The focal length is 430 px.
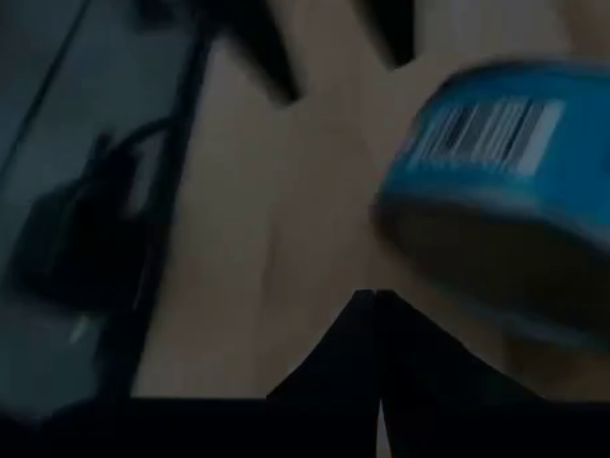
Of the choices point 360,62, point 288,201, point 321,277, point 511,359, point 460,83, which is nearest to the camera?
point 460,83

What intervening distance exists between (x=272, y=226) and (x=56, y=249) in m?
0.085

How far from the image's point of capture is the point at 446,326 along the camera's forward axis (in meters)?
0.148

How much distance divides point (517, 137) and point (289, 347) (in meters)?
0.119

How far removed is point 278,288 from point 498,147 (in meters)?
0.120

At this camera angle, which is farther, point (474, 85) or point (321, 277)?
point (321, 277)

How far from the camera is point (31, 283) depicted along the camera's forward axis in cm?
16.3

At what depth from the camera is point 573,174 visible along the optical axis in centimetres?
7.3

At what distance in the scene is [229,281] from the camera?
0.196 m

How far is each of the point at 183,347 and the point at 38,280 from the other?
0.201 ft

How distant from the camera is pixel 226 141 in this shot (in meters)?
0.241

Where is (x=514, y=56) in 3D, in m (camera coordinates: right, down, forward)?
(0.094, -0.077, 0.189)

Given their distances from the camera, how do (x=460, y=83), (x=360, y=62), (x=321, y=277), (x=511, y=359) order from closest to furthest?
(x=460, y=83) → (x=511, y=359) → (x=321, y=277) → (x=360, y=62)

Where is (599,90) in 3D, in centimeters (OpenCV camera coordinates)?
(5.4, -2.5, 7.6)

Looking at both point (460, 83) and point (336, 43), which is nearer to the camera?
point (460, 83)

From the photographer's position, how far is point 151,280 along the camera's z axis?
0.207 m

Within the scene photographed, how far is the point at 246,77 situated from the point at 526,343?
0.207 meters

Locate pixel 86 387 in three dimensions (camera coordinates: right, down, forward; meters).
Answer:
(-0.095, 0.069, 0.195)

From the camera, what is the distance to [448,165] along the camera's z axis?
0.087 metres

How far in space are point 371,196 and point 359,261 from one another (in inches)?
1.19

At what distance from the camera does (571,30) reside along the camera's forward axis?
18.4cm

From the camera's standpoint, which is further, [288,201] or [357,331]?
[288,201]

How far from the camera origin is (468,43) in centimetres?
20.4
